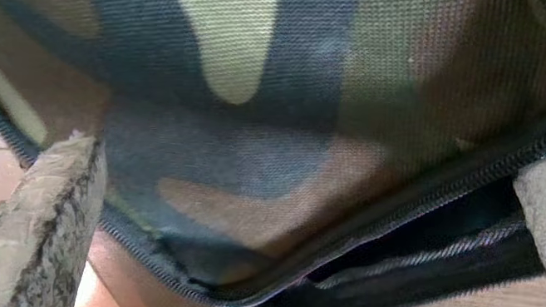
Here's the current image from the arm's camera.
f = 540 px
1. What is the depth value of the point at column 436, row 215? Measure in cm.
14.0 cm
2. Checking: how far is the point at column 393, row 90 from the point at column 436, row 215? Measure in cm.
3.6 cm
3. The point at column 158, row 249 is how far from the point at column 420, row 146? Measure in cm.
11.5 cm
4. Need depth of the point at column 420, row 146 from the camera. Measure in cm.
13.3 cm
5. Depth estimate for the point at column 115, row 116, please. Measure in cm.
16.9 cm
6. Based on this photo, what's the distance between the point at column 115, row 116 and the point at column 195, row 76? Measure in cm.
3.8 cm
